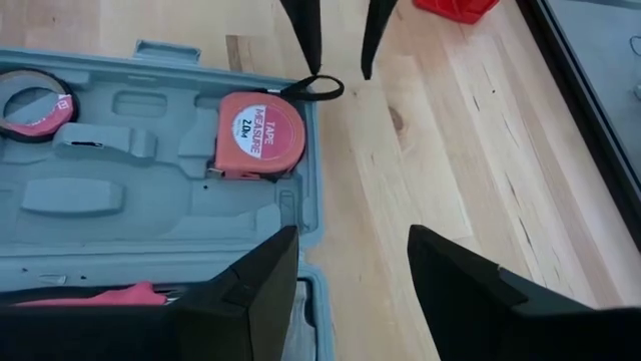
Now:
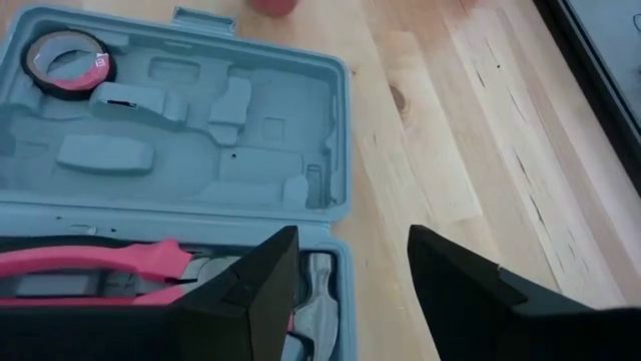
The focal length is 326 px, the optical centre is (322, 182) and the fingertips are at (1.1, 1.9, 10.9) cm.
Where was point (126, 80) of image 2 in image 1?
[90, 117]
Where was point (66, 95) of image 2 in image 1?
[28, 139]
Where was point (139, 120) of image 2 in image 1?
[106, 158]
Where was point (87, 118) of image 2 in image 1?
[51, 160]
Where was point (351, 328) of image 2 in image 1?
[328, 354]
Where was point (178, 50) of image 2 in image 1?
[143, 83]
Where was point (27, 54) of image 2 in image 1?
out of view
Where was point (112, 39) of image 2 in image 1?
[73, 77]
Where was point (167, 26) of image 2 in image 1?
[129, 61]
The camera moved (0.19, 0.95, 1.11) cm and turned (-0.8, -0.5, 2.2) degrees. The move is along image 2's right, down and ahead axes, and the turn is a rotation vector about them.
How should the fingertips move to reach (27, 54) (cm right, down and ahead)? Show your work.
In image 1: out of view, so can't triangulate
Depth by eye ≈ 18.7 cm
Right of the camera ≈ -17.1 cm
Down from the camera ≈ -7.4 cm
Offset = (right, down, depth) − fingertips = (-17.1, -7.4, 18.7) − (1.1, 1.9, 10.9) = (-18.2, -9.3, 7.8) cm
Between the fingers? no
